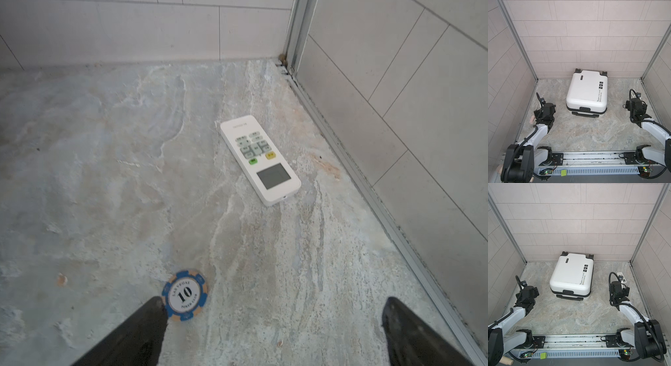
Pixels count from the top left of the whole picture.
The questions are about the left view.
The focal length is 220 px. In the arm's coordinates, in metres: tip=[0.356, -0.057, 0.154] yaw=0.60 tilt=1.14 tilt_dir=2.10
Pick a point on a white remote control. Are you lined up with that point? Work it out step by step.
White remote control: pixel (259, 159)
Going straight down, the gripper lands at: (245, 341)
Error right in the image ≈ 0.006 m
Error up in the image ≈ 0.186 m
Image right, in the arm's axes = (cos(yaw), sin(yaw)) = (cos(0.60), sin(0.60)) = (0.825, 0.565)
Image up, in the arm's axes = (-sin(yaw), cos(yaw)) = (-0.565, 0.825)
Move = error right × image right + error up × image up = 0.006 × (0.825, 0.565) + 0.186 × (-0.565, 0.825) = (-0.100, 0.157) m
Goal = tip + move = (0.356, -0.057) + (-0.100, 0.157) = (0.256, 0.100) m
Distance to move = √((-0.100)² + 0.157²) = 0.186 m
Lined up (within 0.02 m)? 0.186 ≥ 0.02, so no
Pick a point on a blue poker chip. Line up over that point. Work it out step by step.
Blue poker chip: pixel (185, 296)
Going straight down, the gripper lands at: (245, 341)
Error right in the image ≈ -0.059 m
Error up in the image ≈ 0.034 m
Image right, in the arm's axes = (cos(yaw), sin(yaw)) = (cos(0.60), sin(0.60)) = (0.825, 0.565)
Image up, in the arm's axes = (-sin(yaw), cos(yaw)) = (-0.565, 0.825)
Move = error right × image right + error up × image up = -0.059 × (0.825, 0.565) + 0.034 × (-0.565, 0.825) = (-0.068, -0.005) m
Goal = tip + move = (0.356, -0.057) + (-0.068, -0.005) = (0.288, -0.062) m
Distance to move = √((-0.068)² + (-0.005)²) = 0.068 m
Lined up already (within 0.02 m)? 0.068 ≥ 0.02, so no
